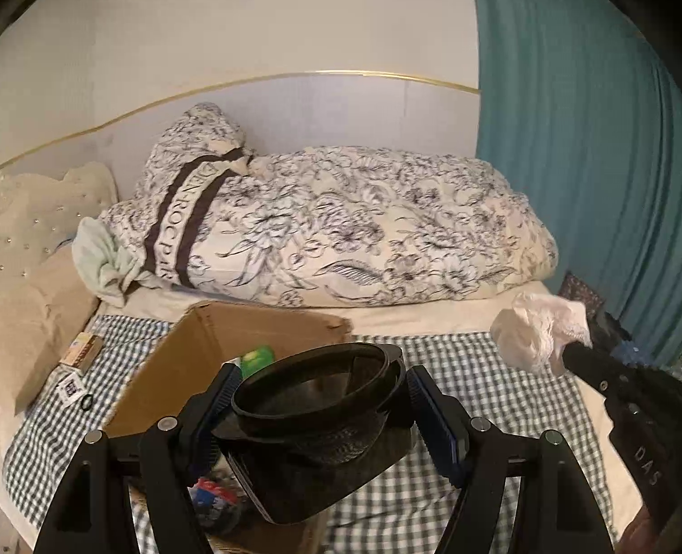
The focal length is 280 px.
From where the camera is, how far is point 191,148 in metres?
0.677

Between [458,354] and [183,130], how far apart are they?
1.002 meters

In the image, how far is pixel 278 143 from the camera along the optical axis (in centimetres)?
113.1

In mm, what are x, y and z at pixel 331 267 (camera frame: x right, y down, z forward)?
(-18, -18, 540)

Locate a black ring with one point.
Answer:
(87, 400)

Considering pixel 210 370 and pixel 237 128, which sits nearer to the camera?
pixel 210 370

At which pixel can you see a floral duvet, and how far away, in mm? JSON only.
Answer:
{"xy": [357, 226], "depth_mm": 572}

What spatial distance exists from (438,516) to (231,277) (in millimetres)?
538

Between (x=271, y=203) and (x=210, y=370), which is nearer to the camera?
(x=210, y=370)

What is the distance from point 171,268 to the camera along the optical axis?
51.6 cm

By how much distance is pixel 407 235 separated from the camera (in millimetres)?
587

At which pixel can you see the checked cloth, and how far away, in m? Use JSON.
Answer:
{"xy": [469, 393], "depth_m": 0.399}

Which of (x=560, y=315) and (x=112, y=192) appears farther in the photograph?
(x=112, y=192)

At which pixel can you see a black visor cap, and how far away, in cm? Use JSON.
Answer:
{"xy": [315, 415], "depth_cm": 7.2}

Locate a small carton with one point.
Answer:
(78, 350)

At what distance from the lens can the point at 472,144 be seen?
1.057 meters

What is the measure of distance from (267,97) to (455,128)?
830 mm

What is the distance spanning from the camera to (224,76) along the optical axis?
952 millimetres

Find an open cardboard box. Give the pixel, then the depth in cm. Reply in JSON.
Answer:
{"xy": [162, 375], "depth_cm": 28.0}

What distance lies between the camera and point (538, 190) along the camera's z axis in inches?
45.16

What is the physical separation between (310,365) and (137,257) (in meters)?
0.620

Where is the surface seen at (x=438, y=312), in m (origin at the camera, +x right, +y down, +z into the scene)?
(0.212, 0.074, 0.576)

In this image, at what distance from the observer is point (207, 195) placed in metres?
0.543
